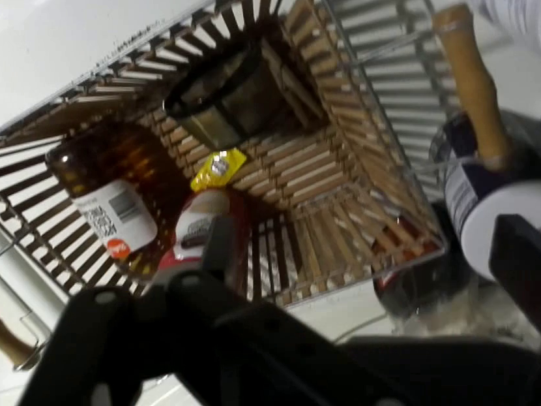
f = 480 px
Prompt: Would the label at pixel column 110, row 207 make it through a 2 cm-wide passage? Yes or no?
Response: no

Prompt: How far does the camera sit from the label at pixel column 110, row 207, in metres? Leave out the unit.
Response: 0.414

